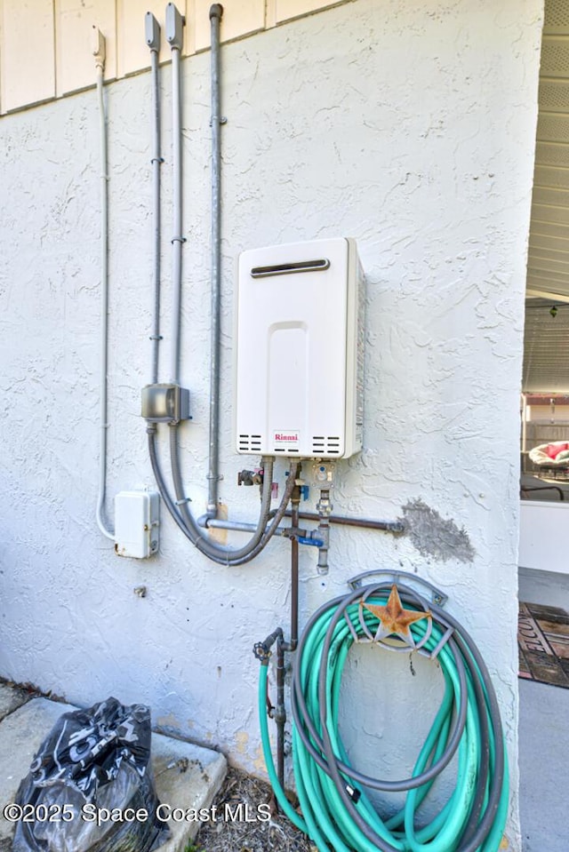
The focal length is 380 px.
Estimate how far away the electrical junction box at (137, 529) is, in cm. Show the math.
Endpoints: (137, 490), (137, 559)
Actual size ≈ 27.8 cm
Size in pixels = 559 − 490 = 69 px
Distance = focal length × actual size ÷ size in pixels = 380 × 27.8 ÷ 69 = 153.1 cm
